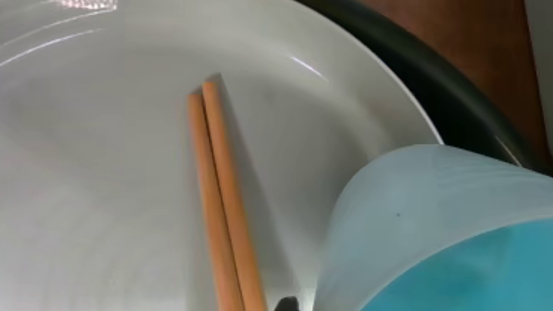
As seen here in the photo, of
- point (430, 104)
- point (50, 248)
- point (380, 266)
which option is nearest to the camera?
point (380, 266)

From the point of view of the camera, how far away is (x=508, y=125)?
0.588ft

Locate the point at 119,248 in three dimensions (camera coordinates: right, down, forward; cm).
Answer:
(-4.6, 2.8, 14.9)

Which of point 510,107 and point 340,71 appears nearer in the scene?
point 340,71

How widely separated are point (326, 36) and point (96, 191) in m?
0.085

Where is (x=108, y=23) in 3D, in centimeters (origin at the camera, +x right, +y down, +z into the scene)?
(-5.0, -4.0, 15.0)

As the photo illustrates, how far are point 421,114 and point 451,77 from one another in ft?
0.087

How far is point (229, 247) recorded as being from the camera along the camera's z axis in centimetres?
14.7

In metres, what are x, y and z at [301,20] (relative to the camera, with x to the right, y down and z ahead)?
(0.008, -0.043, 0.153)

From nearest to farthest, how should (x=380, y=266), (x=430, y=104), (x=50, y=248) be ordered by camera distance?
(x=380, y=266)
(x=50, y=248)
(x=430, y=104)

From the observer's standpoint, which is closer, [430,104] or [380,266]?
[380,266]

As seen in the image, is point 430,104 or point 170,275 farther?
point 430,104

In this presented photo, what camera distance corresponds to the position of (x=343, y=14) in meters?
0.162

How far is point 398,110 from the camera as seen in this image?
16.0 centimetres

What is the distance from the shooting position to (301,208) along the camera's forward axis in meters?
0.165

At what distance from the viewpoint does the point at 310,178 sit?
166 mm

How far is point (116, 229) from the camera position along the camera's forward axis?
15.0 centimetres

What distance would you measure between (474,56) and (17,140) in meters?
0.172

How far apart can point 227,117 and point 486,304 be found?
0.095 m

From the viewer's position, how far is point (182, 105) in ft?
0.517

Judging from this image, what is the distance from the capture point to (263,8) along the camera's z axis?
152mm

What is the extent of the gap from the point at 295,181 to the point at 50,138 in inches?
2.96
